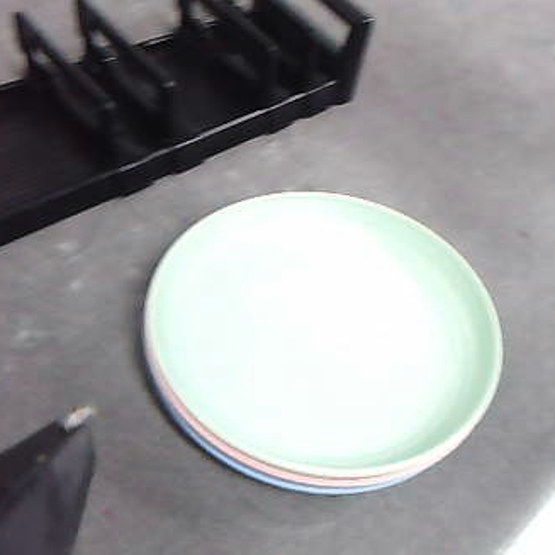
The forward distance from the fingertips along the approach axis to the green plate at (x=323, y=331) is 322 mm.
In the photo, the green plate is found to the left of the gripper.
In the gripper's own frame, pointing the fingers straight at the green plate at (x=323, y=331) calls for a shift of 17 mm left and 147 mm down.
